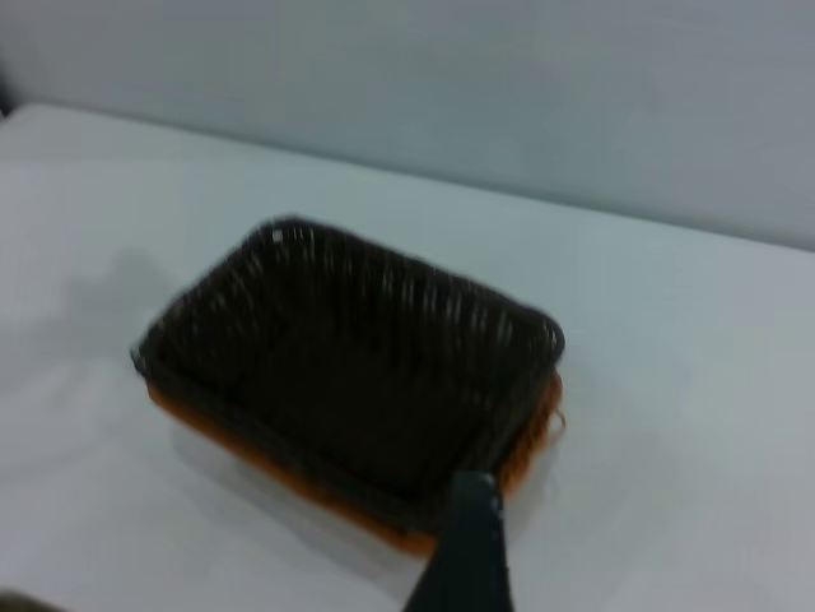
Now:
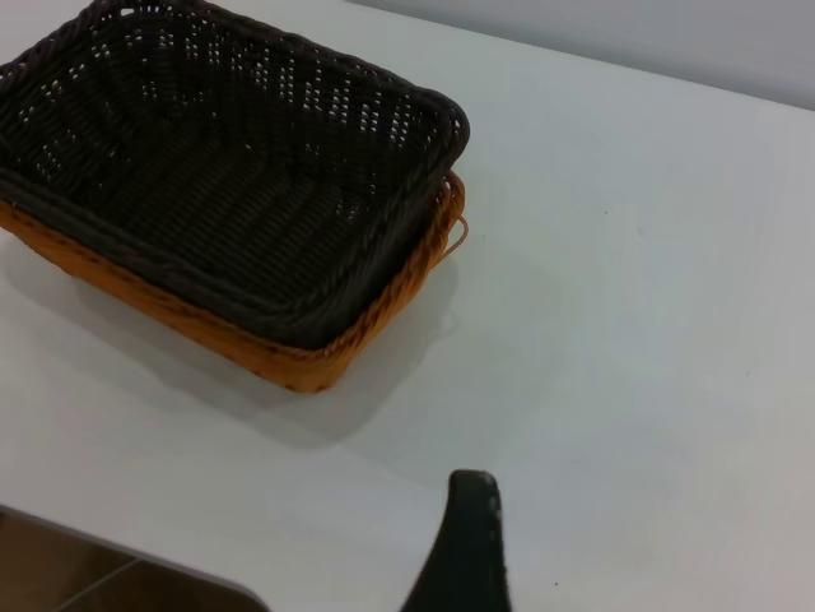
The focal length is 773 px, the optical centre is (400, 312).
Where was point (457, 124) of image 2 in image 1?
[554, 336]
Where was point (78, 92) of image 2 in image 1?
[237, 303]
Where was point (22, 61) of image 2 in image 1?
[198, 287]
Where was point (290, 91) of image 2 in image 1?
[411, 300]
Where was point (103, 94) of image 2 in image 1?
[258, 304]
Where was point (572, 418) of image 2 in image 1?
[672, 593]
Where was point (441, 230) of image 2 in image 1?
[541, 420]
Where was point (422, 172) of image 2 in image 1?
[525, 383]
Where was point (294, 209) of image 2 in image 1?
[414, 394]
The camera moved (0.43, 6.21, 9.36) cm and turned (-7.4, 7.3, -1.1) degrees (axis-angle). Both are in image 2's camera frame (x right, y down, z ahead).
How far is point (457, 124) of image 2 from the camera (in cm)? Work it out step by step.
Same point in image 1: (554, 336)
Lens distortion: small
Without the rotation = (554, 336) rotated by (7.4, -7.3, 1.1) degrees = (454, 238)
Disparity in y = 238 − 124 = 114 px
Pixels from centre = 238 − 312 = -74 px
Depth = (focal length × move down − pixels from centre × move ahead) / disparity = (773 × 6.21 − (-74) × 9.36) / 114 = (4800.33 − (-692.64)) / 114 = 5492.97 / 114 = 48.2 cm
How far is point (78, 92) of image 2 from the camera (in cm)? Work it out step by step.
Same point in image 1: (237, 303)
Lens distortion: small
Without the rotation = (237, 303) rotated by (7.4, -7.3, 1.1) degrees = (129, 196)
Disparity in y = 196 − 92 = 104 px
Pixels from centre = 196 − 312 = -116 px
Depth = (focal length × move down − pixels from centre × move ahead) / disparity = (773 × 6.21 − (-116) × 9.36) / 104 = (4800.33 − (-1085.76)) / 104 = 5886.09 / 104 = 56.6 cm
